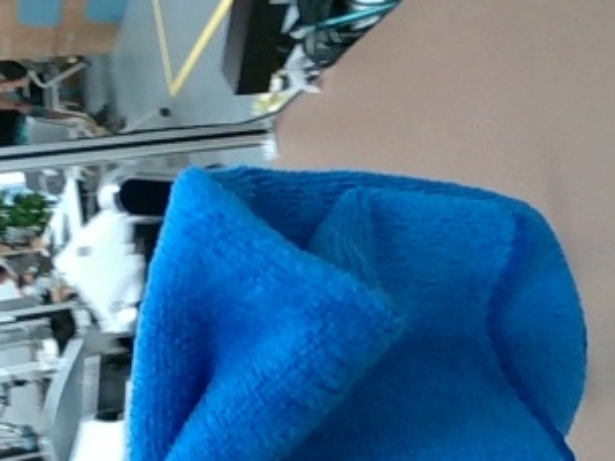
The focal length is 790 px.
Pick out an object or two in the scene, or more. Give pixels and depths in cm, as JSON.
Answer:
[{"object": "towel", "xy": [377, 411], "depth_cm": 15.8}]

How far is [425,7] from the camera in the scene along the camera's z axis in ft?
3.280

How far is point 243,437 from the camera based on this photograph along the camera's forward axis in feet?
0.444

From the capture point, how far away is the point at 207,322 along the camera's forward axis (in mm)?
143

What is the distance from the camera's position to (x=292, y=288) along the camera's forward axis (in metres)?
0.141

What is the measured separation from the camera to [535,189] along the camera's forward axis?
2.820 feet

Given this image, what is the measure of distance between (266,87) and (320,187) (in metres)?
1.229

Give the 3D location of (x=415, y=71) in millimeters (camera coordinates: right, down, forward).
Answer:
(136, -204, 1036)

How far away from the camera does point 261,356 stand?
0.140 m

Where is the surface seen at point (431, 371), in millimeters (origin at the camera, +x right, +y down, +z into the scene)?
(25, 29, 165)

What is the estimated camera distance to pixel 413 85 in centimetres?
104.5

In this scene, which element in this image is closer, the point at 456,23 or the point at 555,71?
the point at 555,71

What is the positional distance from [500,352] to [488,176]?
0.781 m

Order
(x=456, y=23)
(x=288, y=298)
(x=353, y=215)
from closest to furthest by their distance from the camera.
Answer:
1. (x=288, y=298)
2. (x=353, y=215)
3. (x=456, y=23)

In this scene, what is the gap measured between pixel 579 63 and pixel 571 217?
15.0 centimetres

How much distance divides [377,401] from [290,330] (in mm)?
31

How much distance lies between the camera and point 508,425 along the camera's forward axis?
162 mm
